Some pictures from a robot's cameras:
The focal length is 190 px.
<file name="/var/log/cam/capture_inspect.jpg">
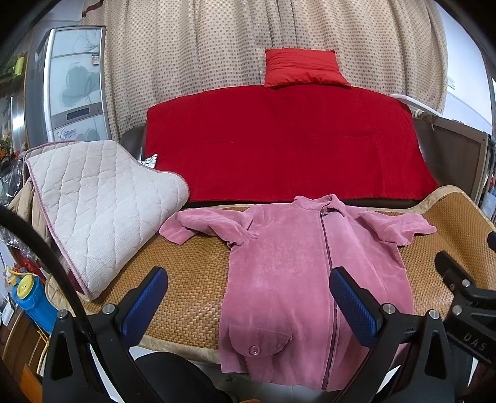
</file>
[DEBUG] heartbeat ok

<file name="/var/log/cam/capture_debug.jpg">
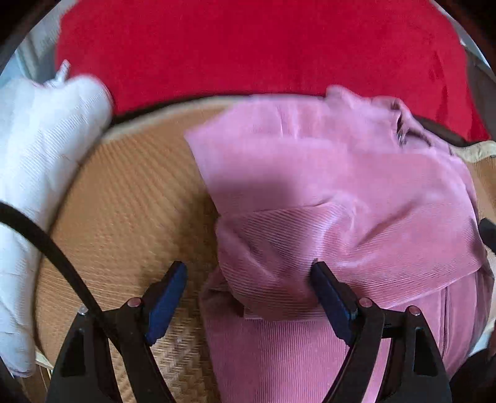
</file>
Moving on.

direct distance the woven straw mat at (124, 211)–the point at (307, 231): 0.21 m
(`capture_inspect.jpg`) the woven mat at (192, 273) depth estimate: 0.43 m
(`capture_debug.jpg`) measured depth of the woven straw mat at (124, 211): 0.20 m
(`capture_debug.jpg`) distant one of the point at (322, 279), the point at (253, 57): the point at (253, 57)
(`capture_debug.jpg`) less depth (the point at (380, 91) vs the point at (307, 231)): the point at (307, 231)
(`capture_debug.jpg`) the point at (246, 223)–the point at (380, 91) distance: 0.48 m
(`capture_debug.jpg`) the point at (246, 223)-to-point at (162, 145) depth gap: 0.12 m
